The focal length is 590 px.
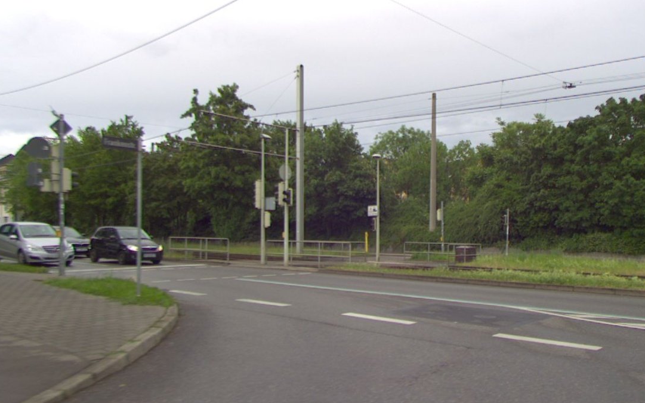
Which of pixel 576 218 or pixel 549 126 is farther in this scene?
pixel 549 126

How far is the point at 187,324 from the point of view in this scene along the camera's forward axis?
30.0 feet

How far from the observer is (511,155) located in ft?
137

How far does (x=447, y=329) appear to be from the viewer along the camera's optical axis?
8.60 meters

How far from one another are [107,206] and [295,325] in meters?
45.8

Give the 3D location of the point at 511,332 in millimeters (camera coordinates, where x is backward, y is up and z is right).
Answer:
(-8236, -1806, 2713)

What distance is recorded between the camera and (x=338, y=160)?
53208 mm

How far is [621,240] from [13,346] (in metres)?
37.0

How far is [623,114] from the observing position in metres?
36.7

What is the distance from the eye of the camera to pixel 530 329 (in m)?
8.51

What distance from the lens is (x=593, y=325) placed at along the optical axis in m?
8.83

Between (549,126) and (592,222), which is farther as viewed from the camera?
(549,126)

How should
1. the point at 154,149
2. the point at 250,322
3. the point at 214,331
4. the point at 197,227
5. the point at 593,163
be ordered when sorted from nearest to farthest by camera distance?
the point at 214,331
the point at 250,322
the point at 593,163
the point at 154,149
the point at 197,227

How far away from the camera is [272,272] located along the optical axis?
764 inches

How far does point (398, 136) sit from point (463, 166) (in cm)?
1066

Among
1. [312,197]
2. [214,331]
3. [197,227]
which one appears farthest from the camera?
[197,227]

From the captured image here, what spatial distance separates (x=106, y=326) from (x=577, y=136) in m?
36.9

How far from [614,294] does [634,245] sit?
26.3m

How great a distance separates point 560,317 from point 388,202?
42.1m

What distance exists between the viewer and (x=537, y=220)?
133 ft

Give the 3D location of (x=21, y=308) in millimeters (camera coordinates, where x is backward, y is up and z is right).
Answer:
(-9436, -1602, -4620)

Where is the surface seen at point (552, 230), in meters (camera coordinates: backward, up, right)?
(-40.38, -1.94, 16.12)

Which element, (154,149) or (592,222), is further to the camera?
(154,149)
